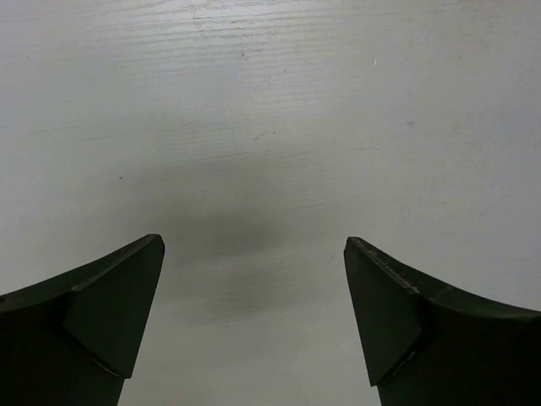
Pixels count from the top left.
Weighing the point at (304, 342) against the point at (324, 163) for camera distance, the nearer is the point at (324, 163).
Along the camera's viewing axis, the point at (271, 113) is twenty-three centimetres out.
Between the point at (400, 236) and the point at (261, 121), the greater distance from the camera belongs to the point at (400, 236).
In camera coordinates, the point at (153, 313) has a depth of twenty-six centimetres.
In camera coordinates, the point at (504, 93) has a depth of twenty-five centimetres.
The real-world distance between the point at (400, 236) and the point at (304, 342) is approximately twelve centimetres.
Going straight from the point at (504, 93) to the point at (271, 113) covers eighteen centimetres.
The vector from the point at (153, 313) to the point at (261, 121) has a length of seventeen centimetres.
